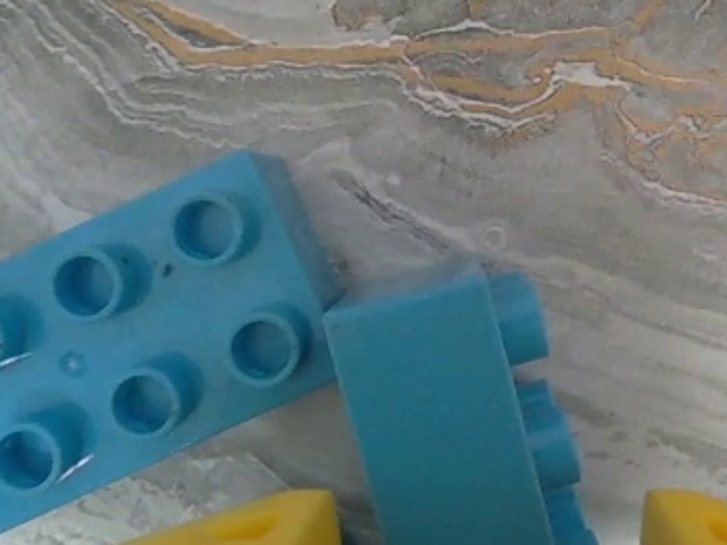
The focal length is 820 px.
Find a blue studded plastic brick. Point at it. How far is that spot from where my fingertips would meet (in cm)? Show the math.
Where the fingertips would meet: at (487, 532), depth: about 9.3 cm
Blue studded plastic brick: at (147, 328), depth: about 10.3 cm
Forward = object depth - fingertip depth = 10.3 - 9.3 = 1.0 cm
Right of the fingertips: about -4.3 cm
Down from the fingertips: about -2.2 cm
Straight-line distance = sqrt(forward^2 + right^2 + down^2) = sqrt(1.0^2 + (-4.3)^2 + (-2.2)^2) = 4.9 cm
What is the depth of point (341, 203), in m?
0.122
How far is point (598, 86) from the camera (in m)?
0.122
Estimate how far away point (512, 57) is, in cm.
12.2
